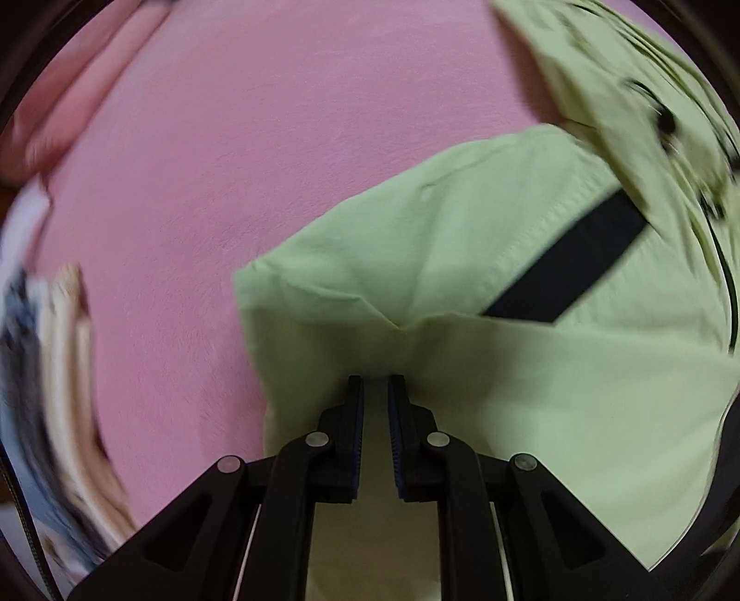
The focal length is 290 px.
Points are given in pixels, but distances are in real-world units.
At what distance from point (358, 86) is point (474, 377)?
5.23 inches

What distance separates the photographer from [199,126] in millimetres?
122

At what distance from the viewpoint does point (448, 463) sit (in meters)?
0.064

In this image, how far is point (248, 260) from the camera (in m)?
0.101

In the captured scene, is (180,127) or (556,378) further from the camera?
(180,127)

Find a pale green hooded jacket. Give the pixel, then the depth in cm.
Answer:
(462, 241), 9.5 cm

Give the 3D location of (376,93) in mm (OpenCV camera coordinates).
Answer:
(4, -95, 97)

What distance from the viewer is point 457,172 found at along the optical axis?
9.3 centimetres

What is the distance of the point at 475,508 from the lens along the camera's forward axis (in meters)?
0.049

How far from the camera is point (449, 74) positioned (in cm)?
9.0

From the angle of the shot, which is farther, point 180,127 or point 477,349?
point 180,127

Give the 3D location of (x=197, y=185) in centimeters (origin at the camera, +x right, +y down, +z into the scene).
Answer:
(-8.5, -6.4, 11.4)

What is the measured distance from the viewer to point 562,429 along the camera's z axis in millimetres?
94

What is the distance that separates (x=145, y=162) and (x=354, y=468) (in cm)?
22.2

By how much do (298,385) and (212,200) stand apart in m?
0.091

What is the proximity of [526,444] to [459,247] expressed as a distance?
84mm

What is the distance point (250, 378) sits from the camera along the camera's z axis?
10.2cm

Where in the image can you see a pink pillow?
(70, 102)

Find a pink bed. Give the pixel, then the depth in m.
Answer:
[231,138], 0.112 m
